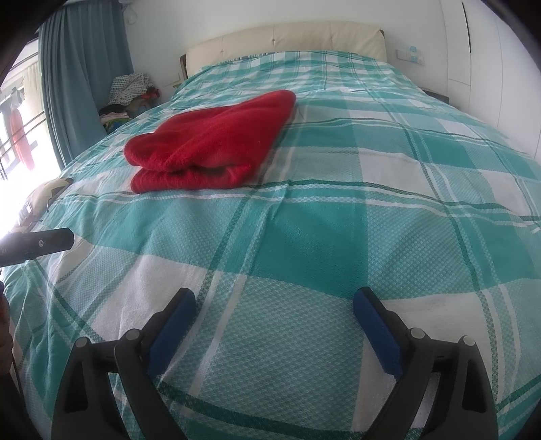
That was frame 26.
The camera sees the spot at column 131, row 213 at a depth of 0.180 m.
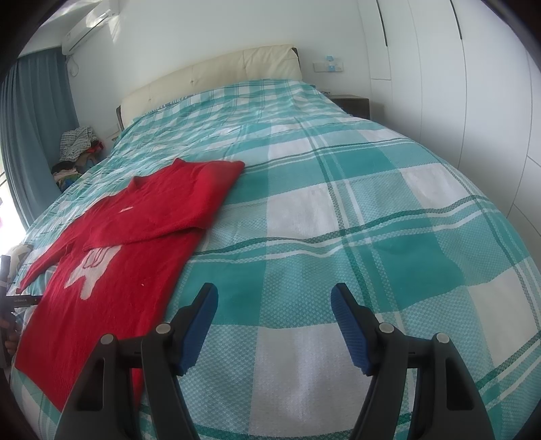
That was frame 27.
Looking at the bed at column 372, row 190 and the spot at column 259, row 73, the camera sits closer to the bed at column 372, row 190.
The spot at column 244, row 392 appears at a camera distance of 0.096 m.
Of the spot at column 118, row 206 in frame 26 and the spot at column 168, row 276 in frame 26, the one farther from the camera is the spot at column 118, row 206 in frame 26.
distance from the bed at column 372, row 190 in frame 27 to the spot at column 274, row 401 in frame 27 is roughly 0.221 m
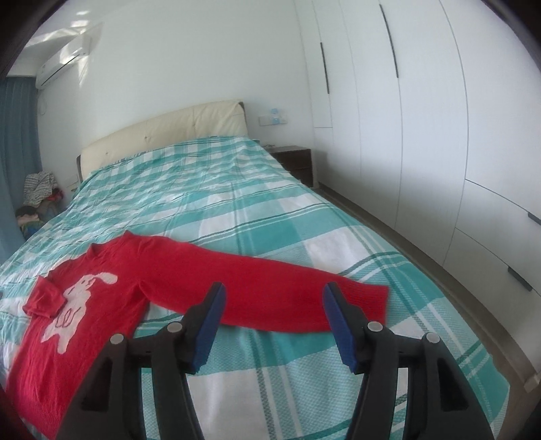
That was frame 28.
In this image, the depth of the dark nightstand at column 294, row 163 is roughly 1.552 m.
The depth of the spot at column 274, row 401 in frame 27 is 0.091 m.
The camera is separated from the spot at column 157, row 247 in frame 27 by 0.222 m.
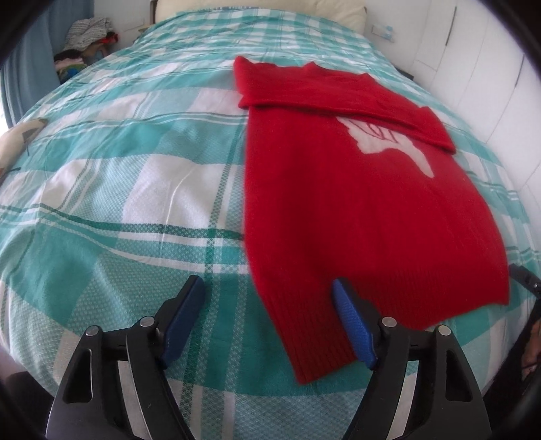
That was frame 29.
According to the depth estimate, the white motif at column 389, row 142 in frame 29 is 0.213 m from the camera.
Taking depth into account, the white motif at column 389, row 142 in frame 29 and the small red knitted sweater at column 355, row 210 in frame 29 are 0.142 m apart.
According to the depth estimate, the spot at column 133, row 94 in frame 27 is 1.248 m from the camera.
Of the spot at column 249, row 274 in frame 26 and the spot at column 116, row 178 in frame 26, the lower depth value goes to the spot at column 249, row 274 in frame 26.
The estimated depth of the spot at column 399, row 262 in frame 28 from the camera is 0.239 m.
